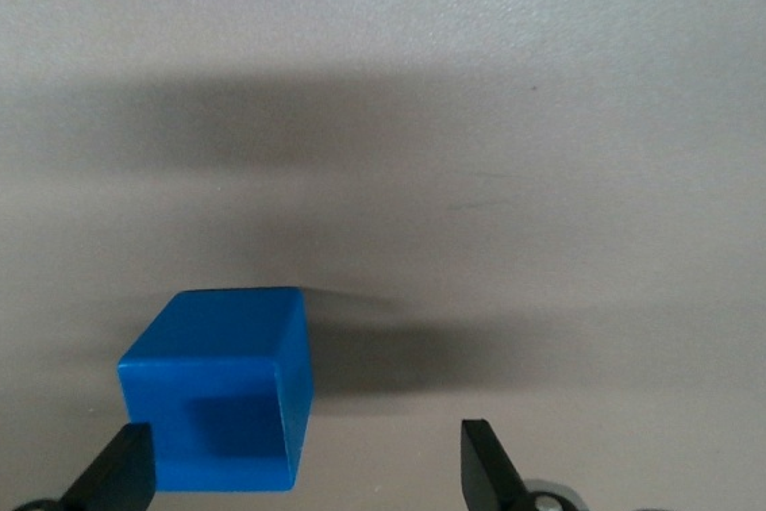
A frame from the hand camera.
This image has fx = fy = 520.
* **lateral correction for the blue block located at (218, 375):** Left
